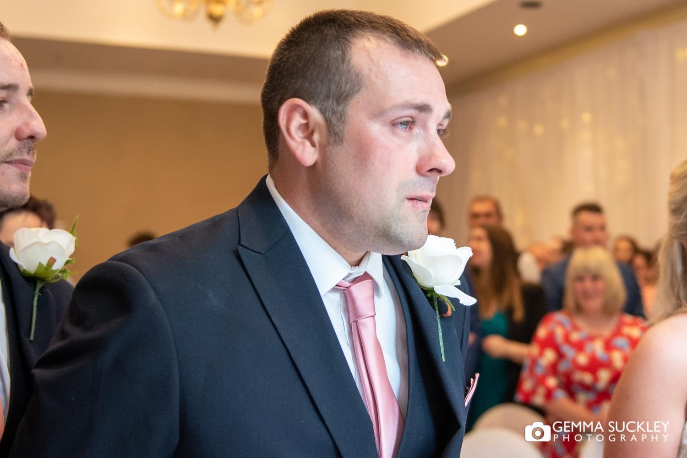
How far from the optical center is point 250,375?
132cm

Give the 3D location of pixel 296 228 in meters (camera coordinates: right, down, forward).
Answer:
(-0.10, 0.00, 1.53)

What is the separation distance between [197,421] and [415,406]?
45 centimetres

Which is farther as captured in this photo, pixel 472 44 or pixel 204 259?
pixel 472 44

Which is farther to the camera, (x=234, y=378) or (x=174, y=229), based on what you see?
(x=174, y=229)

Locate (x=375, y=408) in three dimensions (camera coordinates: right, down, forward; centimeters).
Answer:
(6, 35, 144)

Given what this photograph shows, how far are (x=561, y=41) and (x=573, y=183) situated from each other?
1424 mm

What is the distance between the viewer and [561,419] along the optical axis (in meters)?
3.72

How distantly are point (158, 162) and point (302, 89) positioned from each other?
8088 mm

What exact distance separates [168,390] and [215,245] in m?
0.31

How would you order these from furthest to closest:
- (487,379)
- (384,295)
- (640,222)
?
1. (640,222)
2. (487,379)
3. (384,295)

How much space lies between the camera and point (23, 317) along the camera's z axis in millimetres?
1695

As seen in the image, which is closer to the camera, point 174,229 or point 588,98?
point 588,98

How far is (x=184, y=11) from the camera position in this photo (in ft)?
22.1

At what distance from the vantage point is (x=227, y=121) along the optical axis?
956 cm

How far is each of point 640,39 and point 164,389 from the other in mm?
6488

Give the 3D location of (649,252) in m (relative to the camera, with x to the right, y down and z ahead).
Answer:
(2.52, 0.20, 6.07)

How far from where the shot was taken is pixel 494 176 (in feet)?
28.0

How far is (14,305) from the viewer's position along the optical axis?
171cm

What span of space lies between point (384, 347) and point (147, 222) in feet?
26.3

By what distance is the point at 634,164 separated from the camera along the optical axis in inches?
267

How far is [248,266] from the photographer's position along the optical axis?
1.41 meters

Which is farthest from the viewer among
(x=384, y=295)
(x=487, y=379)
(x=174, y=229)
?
(x=174, y=229)
